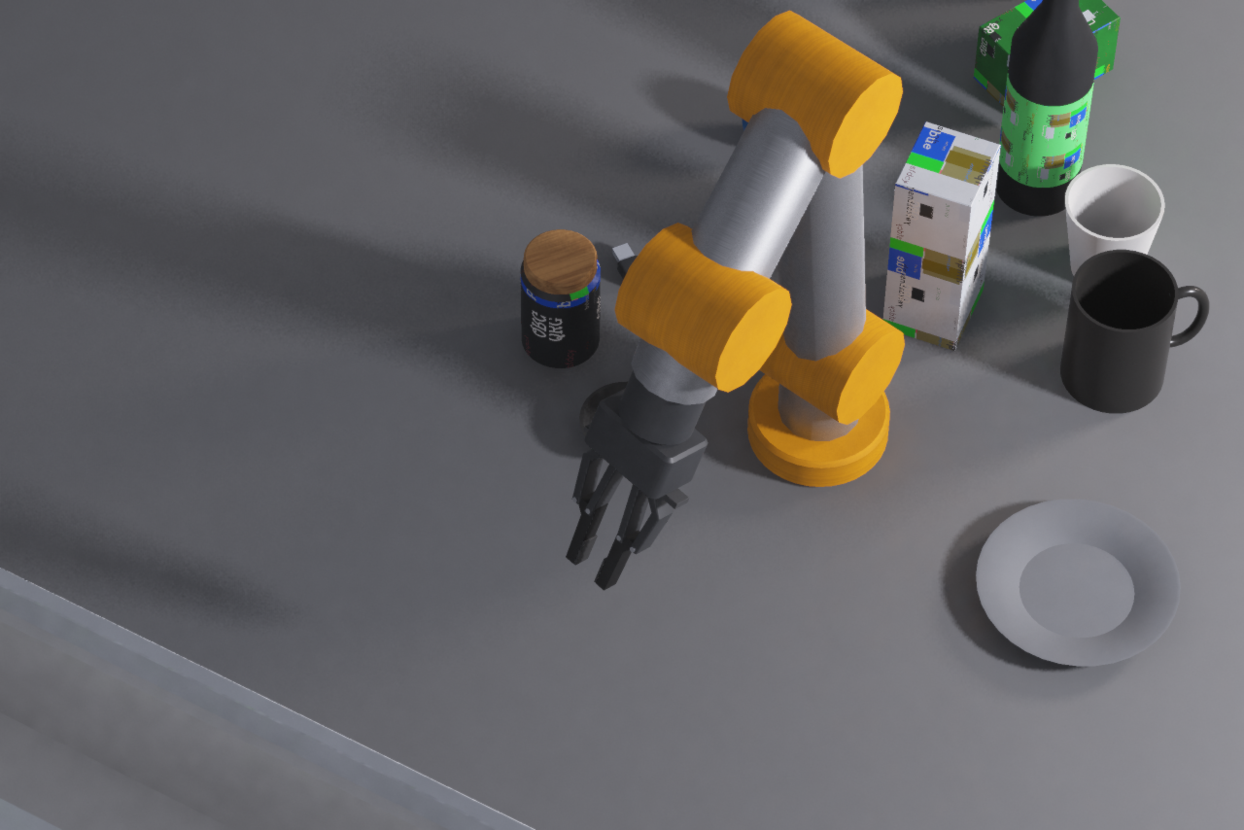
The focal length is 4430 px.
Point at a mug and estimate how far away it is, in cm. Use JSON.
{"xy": [1123, 329], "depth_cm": 376.4}
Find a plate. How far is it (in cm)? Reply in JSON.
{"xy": [1078, 582], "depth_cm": 374.0}
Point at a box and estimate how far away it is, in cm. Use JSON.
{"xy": [940, 234], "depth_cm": 377.9}
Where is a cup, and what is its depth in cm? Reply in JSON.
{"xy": [1111, 212], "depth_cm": 394.3}
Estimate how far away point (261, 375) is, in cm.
387.0
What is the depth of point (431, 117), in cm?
405.2
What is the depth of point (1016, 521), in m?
3.763
